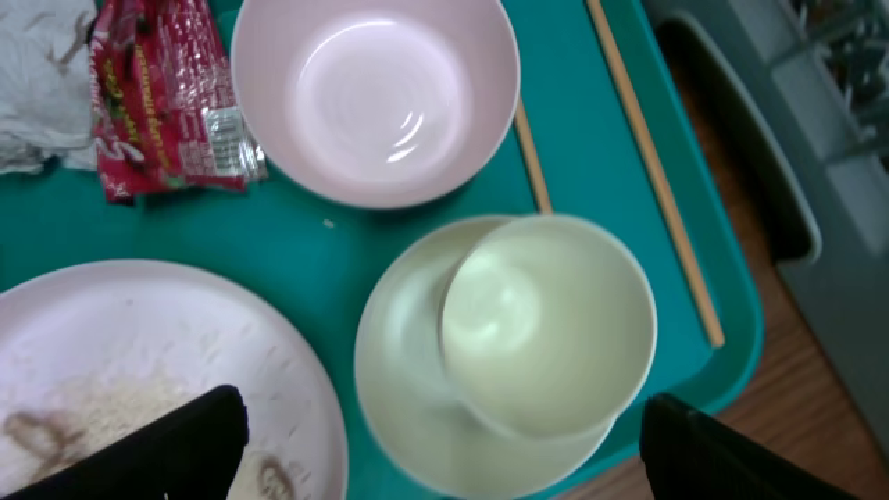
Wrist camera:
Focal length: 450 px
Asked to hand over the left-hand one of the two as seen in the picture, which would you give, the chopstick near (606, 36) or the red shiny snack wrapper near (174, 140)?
The red shiny snack wrapper.
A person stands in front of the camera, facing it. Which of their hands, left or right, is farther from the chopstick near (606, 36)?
Right.
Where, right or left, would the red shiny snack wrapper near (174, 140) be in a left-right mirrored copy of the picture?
Right.
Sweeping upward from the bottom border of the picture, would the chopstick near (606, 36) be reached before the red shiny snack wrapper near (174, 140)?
No.
